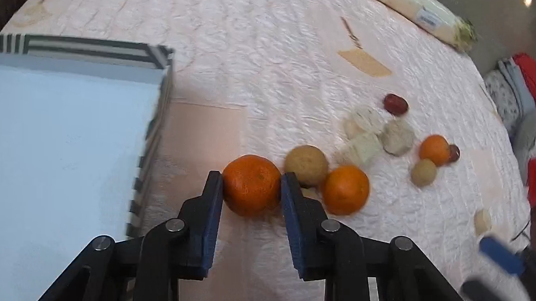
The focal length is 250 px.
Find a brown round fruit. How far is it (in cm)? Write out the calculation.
Pixel: (307, 165)
Edge pixels: (291, 150), (324, 180)
Apparent span = √((324 - 291)² + (180 - 150)²) = 45 px
Actual span ≈ 2.7 cm
Distance = focal length × actual span / apparent span = 250 × 2.7 / 45 = 15.0 cm
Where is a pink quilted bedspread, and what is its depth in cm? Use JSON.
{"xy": [254, 20], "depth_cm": 23.7}
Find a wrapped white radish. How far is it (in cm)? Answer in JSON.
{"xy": [410, 4], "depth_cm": 33.9}
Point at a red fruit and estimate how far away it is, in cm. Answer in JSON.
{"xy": [396, 104], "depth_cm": 20.8}
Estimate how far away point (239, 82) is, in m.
0.19
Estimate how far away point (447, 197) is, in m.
0.18
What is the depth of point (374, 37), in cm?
29.1
